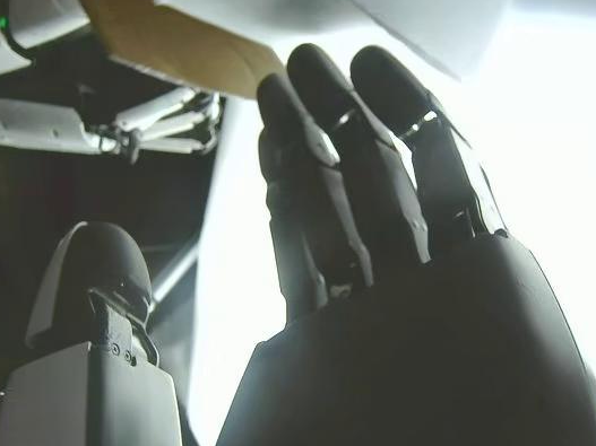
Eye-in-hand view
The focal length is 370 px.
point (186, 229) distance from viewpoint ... 0.585 m.
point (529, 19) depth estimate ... 0.261 m.
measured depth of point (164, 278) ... 0.561 m.
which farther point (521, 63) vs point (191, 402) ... Point (191, 402).
